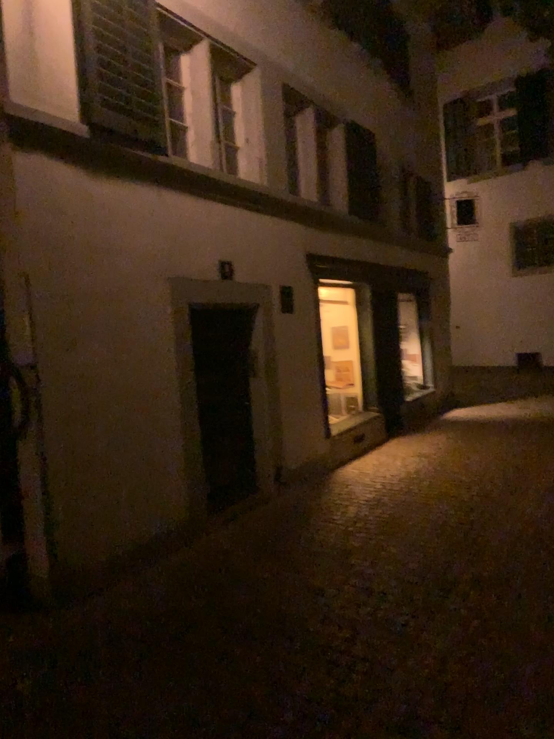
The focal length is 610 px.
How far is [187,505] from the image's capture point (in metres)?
4.88

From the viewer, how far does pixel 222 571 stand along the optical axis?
4164 millimetres

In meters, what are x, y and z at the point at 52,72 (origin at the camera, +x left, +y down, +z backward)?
(1.37, -1.77, -3.76)

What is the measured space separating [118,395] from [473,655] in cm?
265

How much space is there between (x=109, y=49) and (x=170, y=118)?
0.76 metres

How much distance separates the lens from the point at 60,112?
384cm

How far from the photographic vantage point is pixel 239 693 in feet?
9.02

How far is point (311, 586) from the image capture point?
388 centimetres

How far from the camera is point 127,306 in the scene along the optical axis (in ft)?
14.1

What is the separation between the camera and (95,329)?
4016mm

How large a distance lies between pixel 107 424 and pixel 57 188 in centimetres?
153

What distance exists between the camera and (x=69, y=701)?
2744 millimetres

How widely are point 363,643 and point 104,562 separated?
5.86ft

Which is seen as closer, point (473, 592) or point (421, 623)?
point (421, 623)

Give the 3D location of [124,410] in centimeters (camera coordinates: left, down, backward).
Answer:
(105, 34, -424)

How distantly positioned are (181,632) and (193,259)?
2.84 meters

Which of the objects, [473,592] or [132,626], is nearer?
[132,626]

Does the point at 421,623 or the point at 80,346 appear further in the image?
the point at 80,346

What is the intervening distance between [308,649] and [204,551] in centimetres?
160

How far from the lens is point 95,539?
3945 mm

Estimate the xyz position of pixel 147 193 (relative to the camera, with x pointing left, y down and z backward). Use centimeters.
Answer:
(95, -124, -452)
